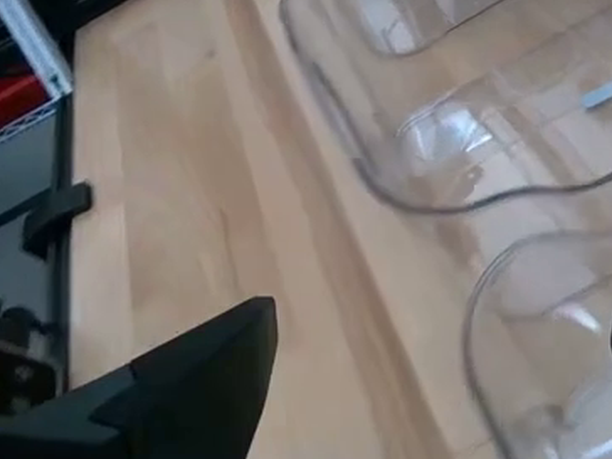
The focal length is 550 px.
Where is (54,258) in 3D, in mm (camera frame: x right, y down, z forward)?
(-171, 20, 410)

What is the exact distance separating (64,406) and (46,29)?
614mm

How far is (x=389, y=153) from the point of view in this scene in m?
0.315

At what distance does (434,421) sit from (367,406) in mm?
32

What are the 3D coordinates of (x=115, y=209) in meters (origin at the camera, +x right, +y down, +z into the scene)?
(-0.130, -0.014, 0.406)

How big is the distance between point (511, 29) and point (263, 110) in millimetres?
177

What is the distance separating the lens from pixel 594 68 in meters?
0.279

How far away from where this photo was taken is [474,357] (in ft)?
0.751

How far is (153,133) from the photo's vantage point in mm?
437

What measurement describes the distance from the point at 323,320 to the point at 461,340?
72 mm

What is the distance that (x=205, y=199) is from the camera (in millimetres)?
367

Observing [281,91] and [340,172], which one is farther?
[281,91]

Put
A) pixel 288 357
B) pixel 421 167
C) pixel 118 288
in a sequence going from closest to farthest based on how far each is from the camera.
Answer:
pixel 288 357, pixel 421 167, pixel 118 288

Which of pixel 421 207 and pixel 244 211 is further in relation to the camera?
pixel 244 211

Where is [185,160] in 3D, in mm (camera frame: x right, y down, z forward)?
(-82, -49, 400)

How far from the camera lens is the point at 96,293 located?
367 mm

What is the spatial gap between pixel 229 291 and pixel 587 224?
192mm

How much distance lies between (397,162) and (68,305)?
0.228 m

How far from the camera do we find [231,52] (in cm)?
45.3

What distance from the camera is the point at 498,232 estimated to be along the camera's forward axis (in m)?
0.254

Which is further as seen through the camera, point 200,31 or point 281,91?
point 200,31

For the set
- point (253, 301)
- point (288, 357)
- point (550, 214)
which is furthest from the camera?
point (288, 357)

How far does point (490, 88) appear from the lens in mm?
306
